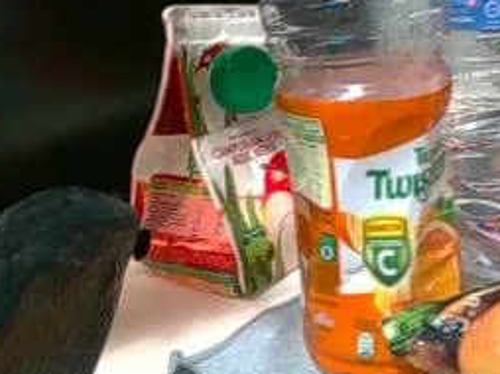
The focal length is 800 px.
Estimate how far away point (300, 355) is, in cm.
27.2
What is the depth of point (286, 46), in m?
0.23
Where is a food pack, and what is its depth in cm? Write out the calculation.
Position in the image: (211, 195)
Opposite edges: (197, 6), (219, 291)
Size in the image = sqrt((219 - 197)^2 + (291 - 6)^2) = 286 px
Actual size: about 11.6 cm
Depth = focal length * actual size / size in the image = 800 * 11.6 / 286 = 32.4 cm
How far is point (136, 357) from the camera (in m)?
0.30
